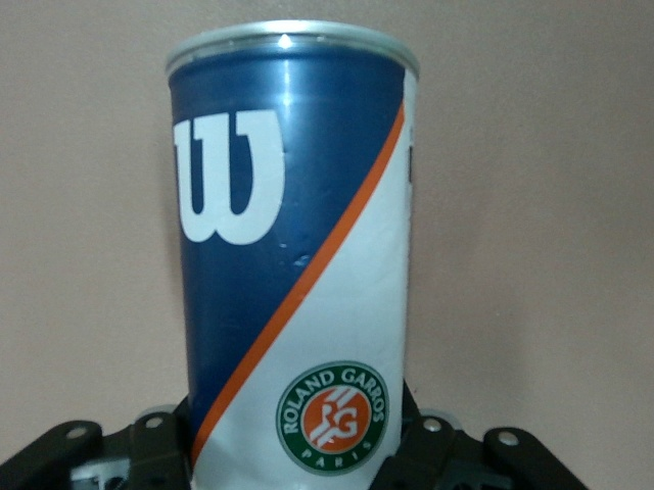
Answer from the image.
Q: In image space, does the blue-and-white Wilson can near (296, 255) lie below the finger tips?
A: no
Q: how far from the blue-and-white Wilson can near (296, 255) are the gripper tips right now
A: 9.5 cm
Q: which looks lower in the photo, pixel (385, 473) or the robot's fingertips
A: pixel (385, 473)
